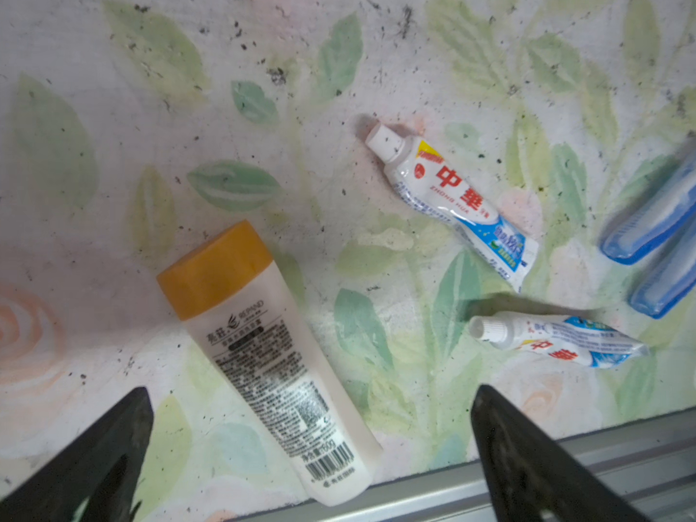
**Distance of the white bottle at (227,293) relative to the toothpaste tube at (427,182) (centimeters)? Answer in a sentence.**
distance from the toothpaste tube at (427,182) to the white bottle at (227,293) is roughly 9.4 centimetres

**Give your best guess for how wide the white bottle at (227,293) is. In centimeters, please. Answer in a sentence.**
The width across the white bottle at (227,293) works out to 3.6 centimetres.

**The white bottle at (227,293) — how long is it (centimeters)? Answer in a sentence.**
Judging from the image, the white bottle at (227,293) is about 12.3 centimetres long.

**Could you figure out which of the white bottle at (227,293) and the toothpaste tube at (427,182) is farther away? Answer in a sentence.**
In this photo, of the white bottle at (227,293) and the toothpaste tube at (427,182), the more distant one is the toothpaste tube.

